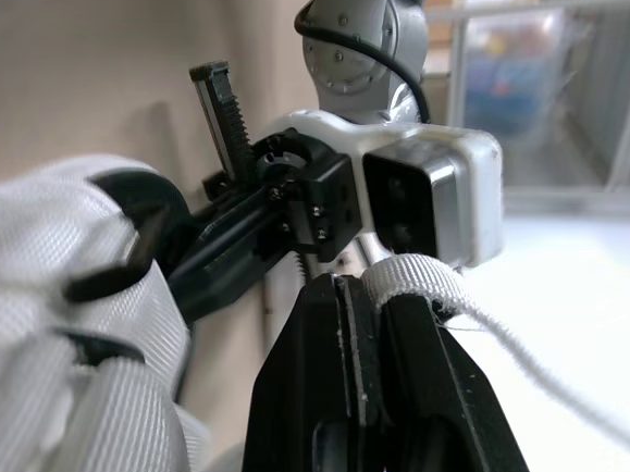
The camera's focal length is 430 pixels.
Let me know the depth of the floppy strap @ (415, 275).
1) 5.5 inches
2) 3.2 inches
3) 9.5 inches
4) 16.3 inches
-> 2
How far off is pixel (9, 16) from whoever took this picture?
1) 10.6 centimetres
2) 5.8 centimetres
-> 1
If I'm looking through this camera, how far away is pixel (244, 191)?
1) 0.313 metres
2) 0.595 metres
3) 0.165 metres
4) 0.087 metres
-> 3
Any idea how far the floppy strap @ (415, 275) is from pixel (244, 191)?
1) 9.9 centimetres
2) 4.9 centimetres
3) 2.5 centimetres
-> 1
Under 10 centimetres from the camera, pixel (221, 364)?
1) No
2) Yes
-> 1
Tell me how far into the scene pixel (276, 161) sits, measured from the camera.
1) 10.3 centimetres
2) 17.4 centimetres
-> 2
